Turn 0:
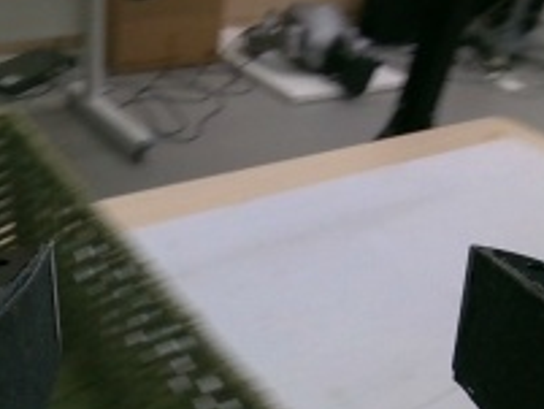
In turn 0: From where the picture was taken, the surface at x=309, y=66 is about two hundred sixty-eight centimetres away.
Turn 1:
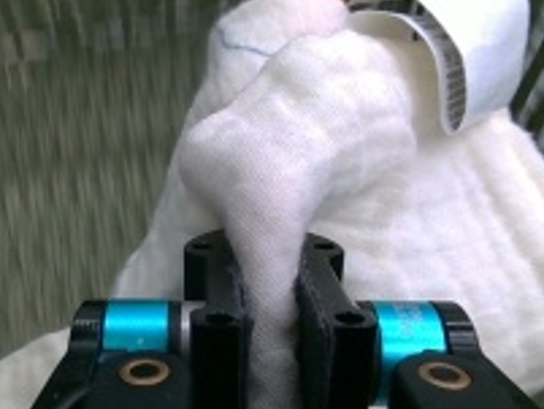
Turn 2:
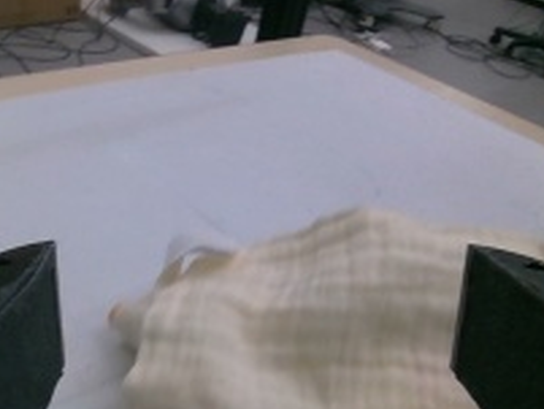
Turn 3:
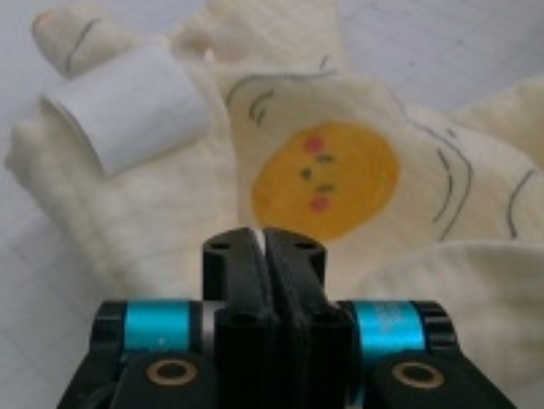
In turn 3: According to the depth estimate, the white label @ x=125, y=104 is sixteen centimetres from the camera.
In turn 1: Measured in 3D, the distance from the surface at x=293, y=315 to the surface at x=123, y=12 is twenty-three centimetres.
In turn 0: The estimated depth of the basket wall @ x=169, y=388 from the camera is twenty-three centimetres.
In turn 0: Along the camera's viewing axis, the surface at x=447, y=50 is one hundred fifty-five centimetres out.
